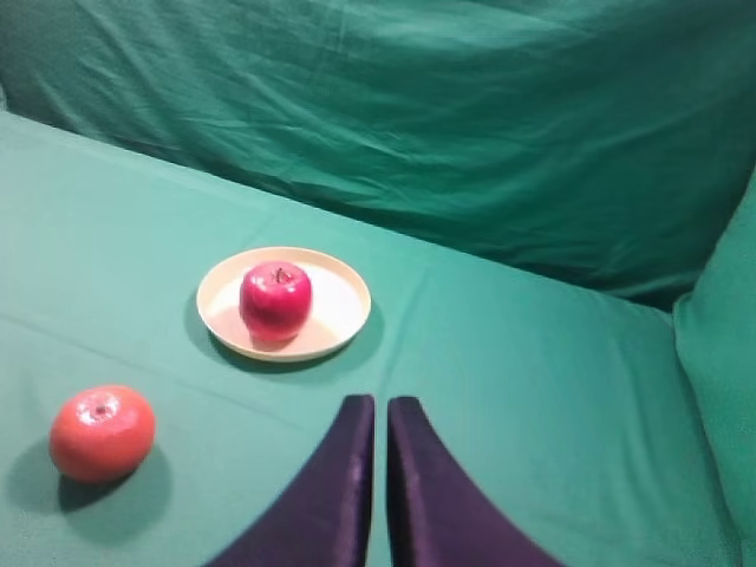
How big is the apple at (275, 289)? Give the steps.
True size ≈ 6.6 cm
Edges: (275, 261), (275, 340)
Size in pixels = 340 - 261 = 79 px
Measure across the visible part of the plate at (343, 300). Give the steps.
True size ≈ 15.1 cm
Edges: (197, 304), (370, 304)
Size in pixels = 370 - 197 = 173 px
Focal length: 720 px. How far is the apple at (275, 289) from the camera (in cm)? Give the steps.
Distance = focal length × true size / size in pixels = 720 × 6.6 / 79 = 60.2 cm
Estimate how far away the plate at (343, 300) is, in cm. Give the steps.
Distance = focal length × true size / size in pixels = 720 × 15.1 / 173 = 62.8 cm
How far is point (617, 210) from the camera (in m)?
0.687
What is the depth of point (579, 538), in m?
0.509
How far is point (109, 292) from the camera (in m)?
0.630
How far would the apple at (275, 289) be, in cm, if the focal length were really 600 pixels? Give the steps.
Distance = focal length × true size / size in pixels = 600 × 6.6 / 79 = 50.1 cm
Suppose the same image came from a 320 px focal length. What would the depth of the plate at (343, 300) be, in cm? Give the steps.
Distance = focal length × true size / size in pixels = 320 × 15.1 / 173 = 27.9 cm
